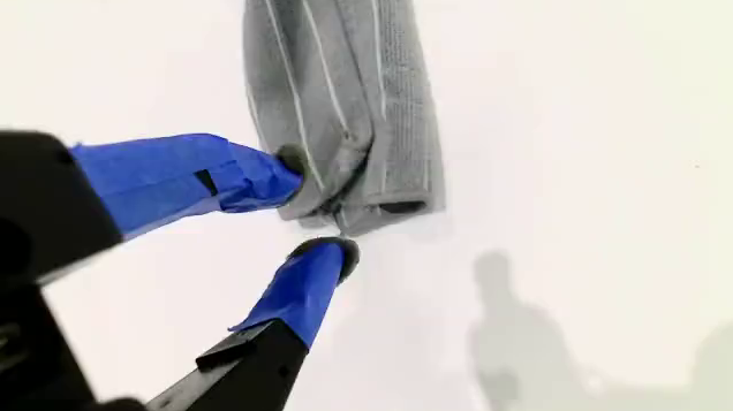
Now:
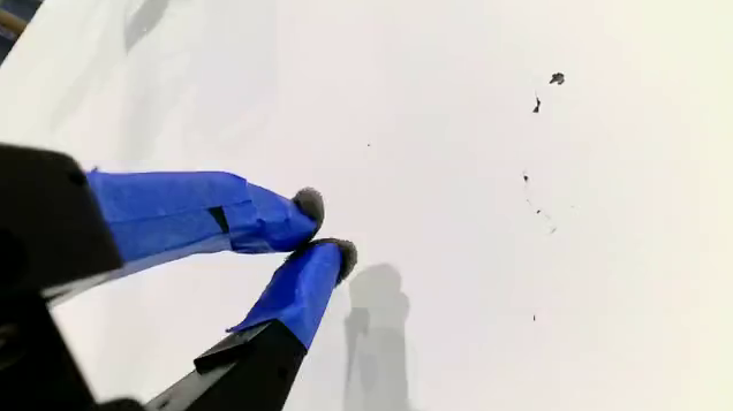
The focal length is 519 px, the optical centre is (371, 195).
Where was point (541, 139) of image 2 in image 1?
out of view
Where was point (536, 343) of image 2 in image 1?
out of view
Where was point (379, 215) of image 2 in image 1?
[692, 214]
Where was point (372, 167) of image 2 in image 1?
[671, 168]
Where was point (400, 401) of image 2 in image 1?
out of view
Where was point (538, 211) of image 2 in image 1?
out of view
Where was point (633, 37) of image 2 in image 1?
out of view
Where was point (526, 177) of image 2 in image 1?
out of view
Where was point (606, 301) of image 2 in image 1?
out of view
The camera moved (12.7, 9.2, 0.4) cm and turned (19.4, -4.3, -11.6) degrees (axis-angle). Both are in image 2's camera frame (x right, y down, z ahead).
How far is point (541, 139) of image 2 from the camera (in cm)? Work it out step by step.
Same point in image 1: out of view, so can't triangulate
Depth ≈ 14.5 cm
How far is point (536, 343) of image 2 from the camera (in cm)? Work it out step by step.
Same point in image 1: out of view, so can't triangulate
Depth ≈ 12.7 cm
